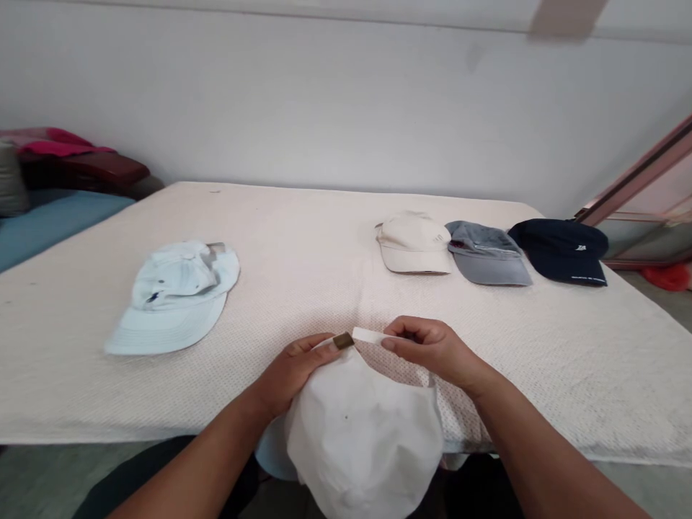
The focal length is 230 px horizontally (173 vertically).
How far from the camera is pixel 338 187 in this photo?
0.810 meters

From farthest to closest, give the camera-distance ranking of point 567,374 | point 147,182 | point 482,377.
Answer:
point 147,182, point 567,374, point 482,377

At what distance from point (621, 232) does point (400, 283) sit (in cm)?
130.1

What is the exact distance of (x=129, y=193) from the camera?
72.2cm

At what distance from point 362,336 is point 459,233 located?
0.478 metres

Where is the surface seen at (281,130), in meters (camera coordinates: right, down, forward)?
(-0.188, -0.508, 0.685)

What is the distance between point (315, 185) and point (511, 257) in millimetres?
667

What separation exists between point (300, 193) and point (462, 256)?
575 millimetres

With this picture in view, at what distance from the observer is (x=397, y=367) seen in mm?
335

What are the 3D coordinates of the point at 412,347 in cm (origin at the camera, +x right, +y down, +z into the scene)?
(7.0, 12.1, 23.2)

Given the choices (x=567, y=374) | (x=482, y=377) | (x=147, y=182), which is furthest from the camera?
(x=147, y=182)

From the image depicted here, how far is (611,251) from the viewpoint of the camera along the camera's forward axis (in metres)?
1.062

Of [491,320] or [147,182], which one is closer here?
[491,320]

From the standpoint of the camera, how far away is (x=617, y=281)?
0.485m

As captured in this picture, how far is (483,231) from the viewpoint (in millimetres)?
614

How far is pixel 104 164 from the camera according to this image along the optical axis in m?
0.707

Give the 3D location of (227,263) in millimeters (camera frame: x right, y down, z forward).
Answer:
(-252, 10, 500)

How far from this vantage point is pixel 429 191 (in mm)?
801

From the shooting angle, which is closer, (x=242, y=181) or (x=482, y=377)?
(x=482, y=377)

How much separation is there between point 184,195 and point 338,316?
718mm

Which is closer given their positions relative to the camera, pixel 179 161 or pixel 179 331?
pixel 179 331

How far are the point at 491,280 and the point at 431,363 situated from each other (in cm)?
32.4

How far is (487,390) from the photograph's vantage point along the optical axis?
0.209 meters
